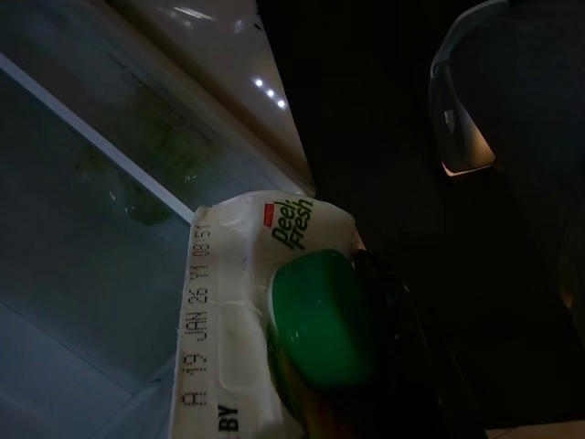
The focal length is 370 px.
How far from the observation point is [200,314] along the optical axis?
0.253ft

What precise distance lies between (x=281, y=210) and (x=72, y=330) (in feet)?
1.55

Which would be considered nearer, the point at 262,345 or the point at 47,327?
the point at 262,345

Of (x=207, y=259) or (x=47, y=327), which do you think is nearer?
(x=207, y=259)

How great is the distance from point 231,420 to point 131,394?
1.610ft

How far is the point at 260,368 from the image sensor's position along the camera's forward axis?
0.07 meters

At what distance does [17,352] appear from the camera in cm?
42.7

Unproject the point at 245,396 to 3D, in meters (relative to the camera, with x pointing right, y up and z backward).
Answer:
(-0.009, -0.031, -0.065)

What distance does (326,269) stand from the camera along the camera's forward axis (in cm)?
7.4

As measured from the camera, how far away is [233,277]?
8.2 cm

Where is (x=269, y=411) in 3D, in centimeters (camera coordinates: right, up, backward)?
(-0.4, -3.3, -6.4)

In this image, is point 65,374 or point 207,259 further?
point 65,374

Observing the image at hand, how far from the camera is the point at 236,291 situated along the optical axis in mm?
79

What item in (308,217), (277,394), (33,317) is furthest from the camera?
(33,317)

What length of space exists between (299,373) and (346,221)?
1.62 inches

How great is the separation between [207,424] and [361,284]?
0.04m

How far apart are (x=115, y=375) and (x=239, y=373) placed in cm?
49.0

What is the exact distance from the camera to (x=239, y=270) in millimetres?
83

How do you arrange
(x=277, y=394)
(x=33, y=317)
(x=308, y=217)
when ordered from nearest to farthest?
(x=277, y=394) < (x=308, y=217) < (x=33, y=317)

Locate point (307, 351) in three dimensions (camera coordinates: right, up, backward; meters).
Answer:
(0.003, -0.024, -0.069)

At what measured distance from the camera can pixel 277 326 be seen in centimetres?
7.3

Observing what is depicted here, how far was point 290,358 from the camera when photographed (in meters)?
0.07
